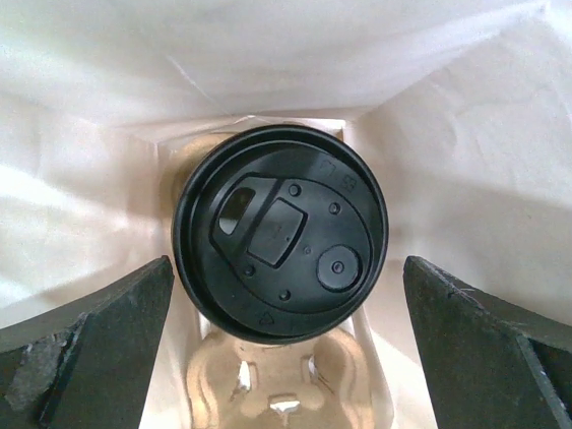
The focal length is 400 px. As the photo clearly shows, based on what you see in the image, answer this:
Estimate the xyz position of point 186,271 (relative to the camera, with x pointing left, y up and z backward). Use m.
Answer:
(0.035, -0.020, -0.138)

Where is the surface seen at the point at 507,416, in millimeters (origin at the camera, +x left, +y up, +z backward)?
(-45, -41, -79)

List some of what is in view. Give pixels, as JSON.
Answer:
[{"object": "moulded pulp carrier", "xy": [283, 402]}, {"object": "paper bag", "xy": [471, 178]}]

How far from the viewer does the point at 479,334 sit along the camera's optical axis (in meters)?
0.090

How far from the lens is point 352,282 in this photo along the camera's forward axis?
0.143 meters

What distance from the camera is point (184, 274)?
138mm

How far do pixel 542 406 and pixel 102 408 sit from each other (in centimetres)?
9.4

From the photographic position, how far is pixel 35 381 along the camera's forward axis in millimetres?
70

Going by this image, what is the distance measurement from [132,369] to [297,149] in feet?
0.292

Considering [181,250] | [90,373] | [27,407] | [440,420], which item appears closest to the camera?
[27,407]

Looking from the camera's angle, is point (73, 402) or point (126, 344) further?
point (126, 344)

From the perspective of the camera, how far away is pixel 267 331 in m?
0.141

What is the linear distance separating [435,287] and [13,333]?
0.351 ft

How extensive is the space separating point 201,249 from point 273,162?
1.60 inches

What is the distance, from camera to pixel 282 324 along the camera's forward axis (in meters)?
0.141

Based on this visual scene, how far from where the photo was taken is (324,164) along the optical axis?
145mm

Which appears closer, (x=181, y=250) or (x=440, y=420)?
(x=440, y=420)

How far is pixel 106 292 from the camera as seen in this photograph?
10.8 cm
